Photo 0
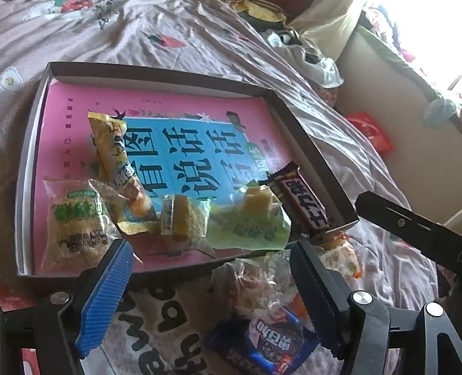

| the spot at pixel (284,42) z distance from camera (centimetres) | 142.6 |
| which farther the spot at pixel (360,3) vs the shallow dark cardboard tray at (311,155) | spot at pixel (360,3) |
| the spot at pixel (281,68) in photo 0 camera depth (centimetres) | 55.3 |
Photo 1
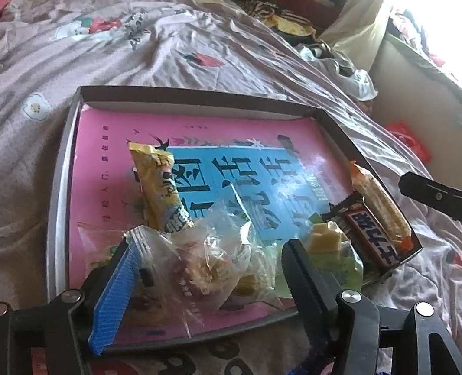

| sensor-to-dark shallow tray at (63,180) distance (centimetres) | 16.4 |
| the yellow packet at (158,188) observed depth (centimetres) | 16.9 |
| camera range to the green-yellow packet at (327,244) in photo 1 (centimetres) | 18.4 |
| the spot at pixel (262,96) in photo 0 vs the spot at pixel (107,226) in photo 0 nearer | spot at pixel (107,226) in photo 0 |
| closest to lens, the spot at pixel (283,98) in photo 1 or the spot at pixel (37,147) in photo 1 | spot at pixel (37,147) in photo 1 |
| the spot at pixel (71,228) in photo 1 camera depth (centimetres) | 15.4 |
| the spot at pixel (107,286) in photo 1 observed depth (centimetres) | 7.6 |
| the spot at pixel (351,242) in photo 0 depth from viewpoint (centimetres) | 29.0 |
